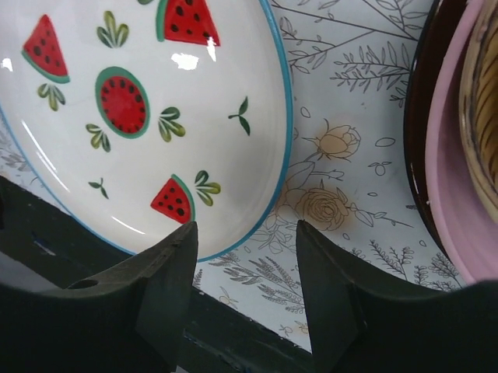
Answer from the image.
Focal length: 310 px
Input: The tan plate at (479, 77) right of the gripper?
Output: yes
Input: what depth is the tan plate at (479, 77) at
I need it in m.
Output: roughly 0.079m
